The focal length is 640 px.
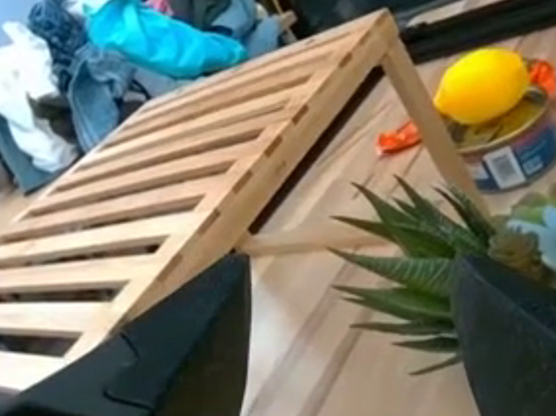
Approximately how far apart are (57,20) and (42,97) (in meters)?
0.199

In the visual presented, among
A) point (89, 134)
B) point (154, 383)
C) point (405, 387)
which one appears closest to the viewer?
point (154, 383)

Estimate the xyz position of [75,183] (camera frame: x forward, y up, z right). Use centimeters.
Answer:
(47.9, 1.9, -15.1)

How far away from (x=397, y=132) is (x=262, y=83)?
270mm

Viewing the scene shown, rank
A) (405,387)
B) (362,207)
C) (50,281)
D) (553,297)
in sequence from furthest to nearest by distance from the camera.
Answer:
(362,207) > (405,387) > (50,281) > (553,297)

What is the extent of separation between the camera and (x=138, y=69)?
1.416 m

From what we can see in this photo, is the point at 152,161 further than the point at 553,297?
Yes

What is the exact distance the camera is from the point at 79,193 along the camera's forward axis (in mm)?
436

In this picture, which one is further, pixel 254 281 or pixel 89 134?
pixel 89 134

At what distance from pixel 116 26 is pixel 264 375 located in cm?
115.3

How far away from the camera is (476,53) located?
47.5 cm

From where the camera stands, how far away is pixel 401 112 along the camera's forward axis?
70.2cm

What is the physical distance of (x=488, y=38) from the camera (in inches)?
28.75

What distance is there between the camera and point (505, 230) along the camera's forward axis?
0.253 meters

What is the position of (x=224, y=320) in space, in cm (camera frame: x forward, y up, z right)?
(8.0, -1.4, -0.7)

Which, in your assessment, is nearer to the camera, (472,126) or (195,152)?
(195,152)

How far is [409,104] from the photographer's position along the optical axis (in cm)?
40.1

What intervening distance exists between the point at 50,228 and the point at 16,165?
1233 millimetres

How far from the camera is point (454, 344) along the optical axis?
0.936ft

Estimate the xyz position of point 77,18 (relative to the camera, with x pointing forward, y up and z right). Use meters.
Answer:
(1.465, 0.442, -0.466)

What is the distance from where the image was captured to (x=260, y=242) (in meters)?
0.633

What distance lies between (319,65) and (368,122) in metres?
0.368

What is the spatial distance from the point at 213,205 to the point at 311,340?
0.213 metres
